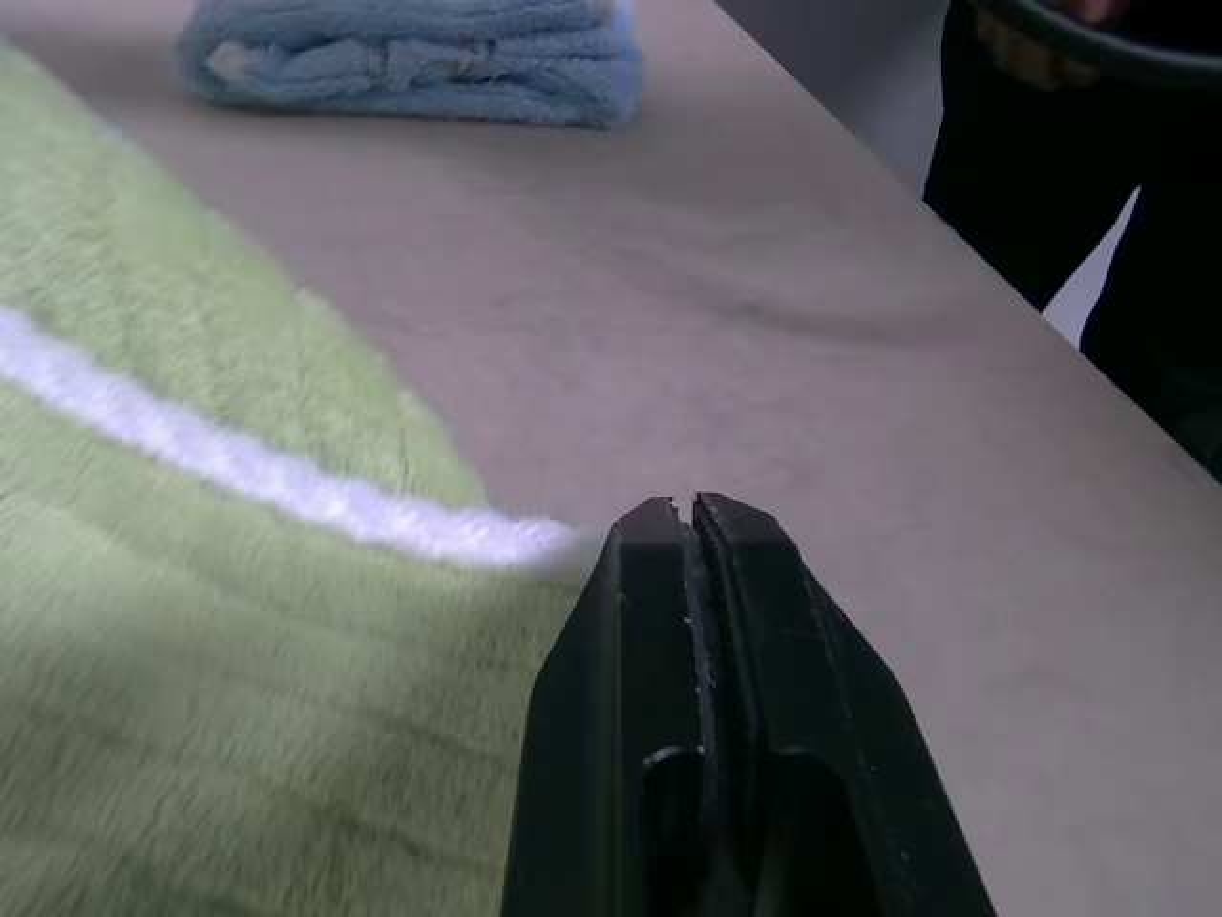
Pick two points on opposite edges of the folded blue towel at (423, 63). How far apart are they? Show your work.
Actual size ≈ 15.4 cm
Opposite edges: (178, 63), (642, 63)
Size in the image = 642 − 178 = 464 px
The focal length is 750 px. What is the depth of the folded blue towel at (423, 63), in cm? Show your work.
Distance from the camera = focal length × actual size ÷ size in the image = 750 × 15.4 ÷ 464 = 24.9 cm
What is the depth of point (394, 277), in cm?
18.4
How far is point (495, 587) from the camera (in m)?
0.101
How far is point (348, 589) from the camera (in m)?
0.095
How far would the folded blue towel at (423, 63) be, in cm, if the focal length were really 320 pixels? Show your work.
Distance from the camera = focal length × actual size ÷ size in the image = 320 × 15.4 ÷ 464 = 10.6 cm
